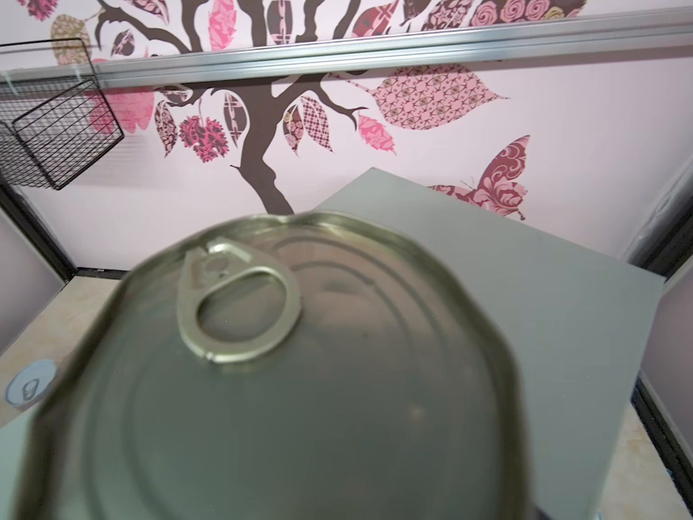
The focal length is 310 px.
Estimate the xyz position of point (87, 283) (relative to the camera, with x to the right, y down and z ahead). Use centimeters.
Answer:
(-62.5, 5.3, 66.4)

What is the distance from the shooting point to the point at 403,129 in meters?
0.467

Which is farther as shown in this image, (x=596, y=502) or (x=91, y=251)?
(x=91, y=251)

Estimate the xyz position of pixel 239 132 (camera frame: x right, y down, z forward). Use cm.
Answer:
(-17.8, -19.7, 47.9)

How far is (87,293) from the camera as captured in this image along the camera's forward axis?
64.4cm

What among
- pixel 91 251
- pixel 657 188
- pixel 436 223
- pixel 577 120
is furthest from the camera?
pixel 91 251

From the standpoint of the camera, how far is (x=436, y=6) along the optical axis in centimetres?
36.3

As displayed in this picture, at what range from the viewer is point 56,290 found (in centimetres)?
69.6

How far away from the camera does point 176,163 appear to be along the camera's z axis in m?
0.520

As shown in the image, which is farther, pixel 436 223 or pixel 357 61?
pixel 357 61

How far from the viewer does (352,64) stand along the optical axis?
0.374 meters

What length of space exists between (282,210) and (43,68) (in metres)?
0.427

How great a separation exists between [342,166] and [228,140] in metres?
0.196

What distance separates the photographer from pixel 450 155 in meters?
0.493

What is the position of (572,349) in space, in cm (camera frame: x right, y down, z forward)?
(11.1, 4.2, 17.4)

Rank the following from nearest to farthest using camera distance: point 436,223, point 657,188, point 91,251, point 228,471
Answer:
point 228,471
point 436,223
point 657,188
point 91,251

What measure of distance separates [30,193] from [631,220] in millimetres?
1137

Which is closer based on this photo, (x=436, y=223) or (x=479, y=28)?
(x=436, y=223)

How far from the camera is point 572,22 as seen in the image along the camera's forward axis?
13.76 inches

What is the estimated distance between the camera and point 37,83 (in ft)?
1.325

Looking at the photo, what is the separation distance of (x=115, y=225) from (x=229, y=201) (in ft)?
0.973

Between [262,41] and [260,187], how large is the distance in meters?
0.223

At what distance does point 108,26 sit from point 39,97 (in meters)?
0.176
